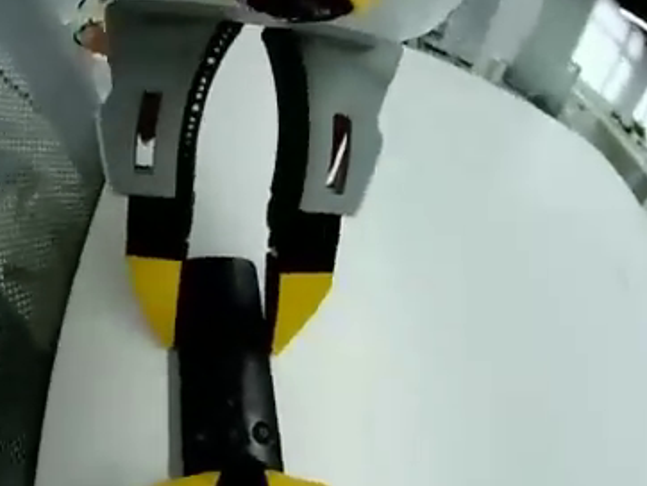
Operator: Need to know the nearer one: the surface at (294, 481) or the surface at (383, 177).
Robot: The surface at (294, 481).
Operator: How distant is the surface at (138, 469) from the remote seen at (224, 395)? Answer in cm. If it isn't there, say 'skip'.
Robot: 4.8cm.
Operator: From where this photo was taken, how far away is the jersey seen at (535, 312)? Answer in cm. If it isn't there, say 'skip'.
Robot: skip
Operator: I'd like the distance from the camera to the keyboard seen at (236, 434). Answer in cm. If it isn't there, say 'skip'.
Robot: skip
